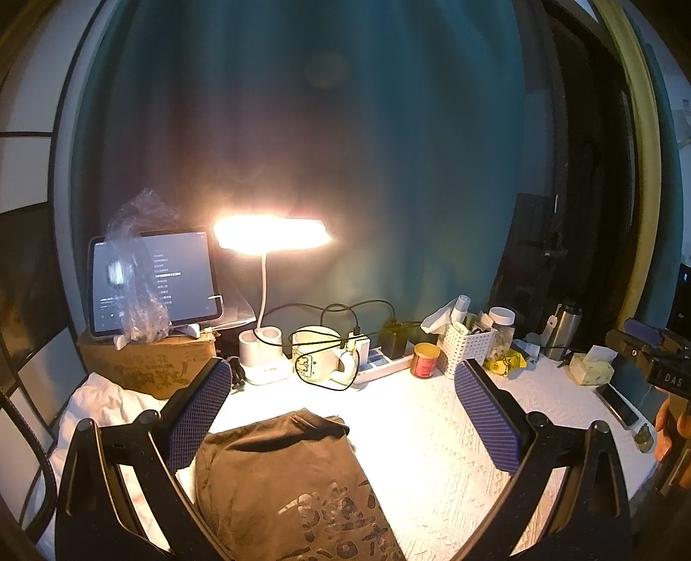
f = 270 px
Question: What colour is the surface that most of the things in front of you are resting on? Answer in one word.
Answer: White

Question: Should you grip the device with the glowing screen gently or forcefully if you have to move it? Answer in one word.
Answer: Gently

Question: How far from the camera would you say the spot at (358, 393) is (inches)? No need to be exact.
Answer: About 19 inches.

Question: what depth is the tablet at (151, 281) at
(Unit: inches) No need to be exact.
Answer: About 14 inches.

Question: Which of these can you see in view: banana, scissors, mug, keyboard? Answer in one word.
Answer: Mug

